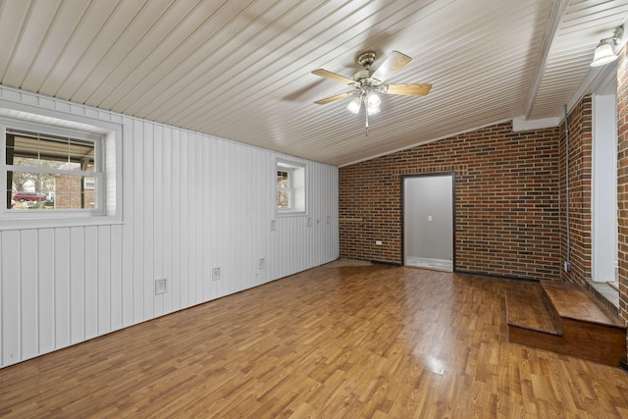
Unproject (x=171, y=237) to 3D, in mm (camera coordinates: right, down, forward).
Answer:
(-1792, 357, 3633)

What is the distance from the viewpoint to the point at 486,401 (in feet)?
6.39

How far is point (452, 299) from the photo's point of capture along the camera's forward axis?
13.3ft

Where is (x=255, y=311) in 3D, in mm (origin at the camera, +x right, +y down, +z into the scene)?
(-740, 1294, 3670)

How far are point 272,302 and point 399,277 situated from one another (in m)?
2.56

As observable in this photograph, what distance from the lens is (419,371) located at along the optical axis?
7.59ft

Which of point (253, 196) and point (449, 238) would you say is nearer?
point (253, 196)

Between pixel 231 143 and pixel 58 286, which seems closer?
pixel 58 286

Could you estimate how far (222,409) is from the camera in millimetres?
1884

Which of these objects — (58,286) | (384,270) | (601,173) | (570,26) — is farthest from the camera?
(384,270)

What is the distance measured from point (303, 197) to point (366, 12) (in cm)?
434

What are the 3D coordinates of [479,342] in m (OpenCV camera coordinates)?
(1.59, 1.28, 2.79)

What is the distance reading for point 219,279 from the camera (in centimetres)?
420

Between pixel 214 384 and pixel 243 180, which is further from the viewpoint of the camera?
pixel 243 180

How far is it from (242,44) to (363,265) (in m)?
5.23

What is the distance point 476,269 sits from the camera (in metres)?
5.48

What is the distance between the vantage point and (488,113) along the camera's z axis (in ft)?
15.1

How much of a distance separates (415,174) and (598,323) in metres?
4.00

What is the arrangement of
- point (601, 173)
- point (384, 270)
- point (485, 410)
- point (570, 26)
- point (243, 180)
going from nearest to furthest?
point (485, 410), point (570, 26), point (601, 173), point (243, 180), point (384, 270)

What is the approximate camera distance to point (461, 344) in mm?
2744

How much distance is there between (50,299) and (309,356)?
2.43m

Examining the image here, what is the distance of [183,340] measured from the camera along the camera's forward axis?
2877 mm

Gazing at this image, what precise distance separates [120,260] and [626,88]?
4938 millimetres
